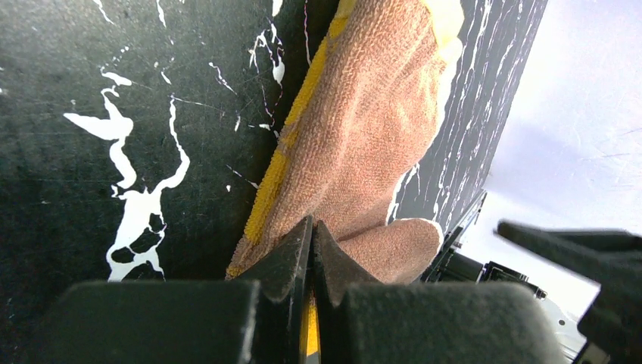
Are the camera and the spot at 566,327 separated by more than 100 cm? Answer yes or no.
no
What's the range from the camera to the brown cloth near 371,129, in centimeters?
The camera is 14.5 cm from the brown cloth near 371,129.
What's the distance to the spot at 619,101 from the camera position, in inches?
I'd say 22.6 in.
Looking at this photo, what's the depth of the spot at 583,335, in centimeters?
Maybe 17.8 cm.
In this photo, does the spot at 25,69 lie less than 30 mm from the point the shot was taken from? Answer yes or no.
no
